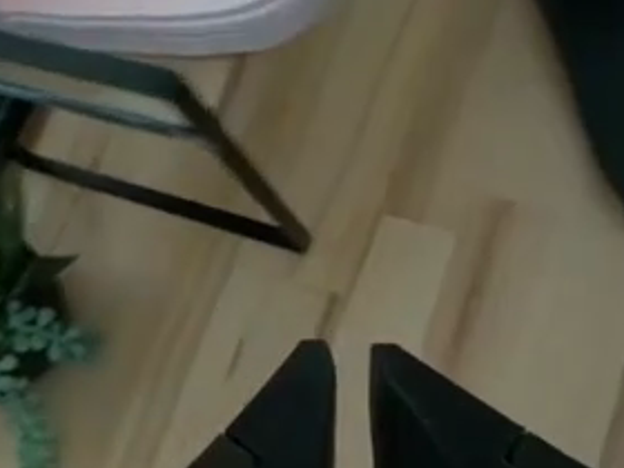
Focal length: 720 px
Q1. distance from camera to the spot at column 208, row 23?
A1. About 9.7 in.

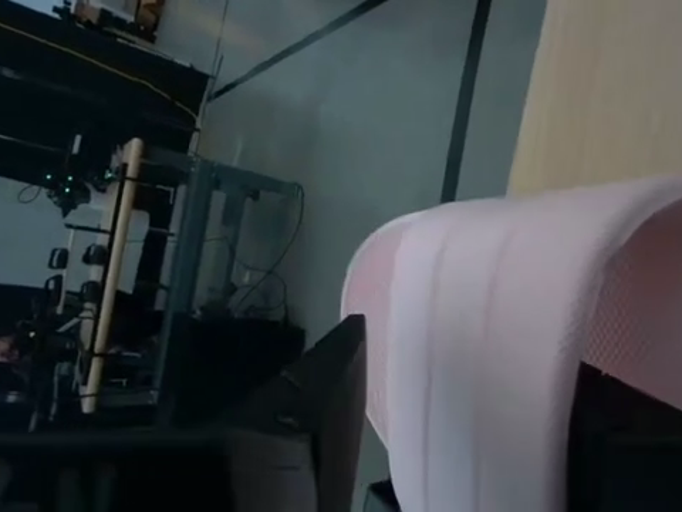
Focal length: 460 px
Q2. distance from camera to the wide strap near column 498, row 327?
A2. About 3.1 in.

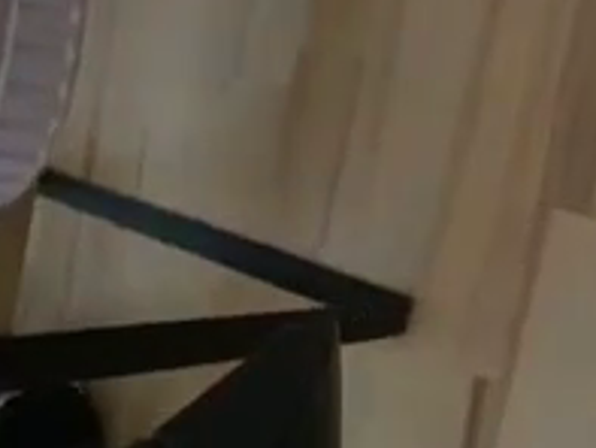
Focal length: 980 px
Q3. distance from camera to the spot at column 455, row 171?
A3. About 11.1 in.

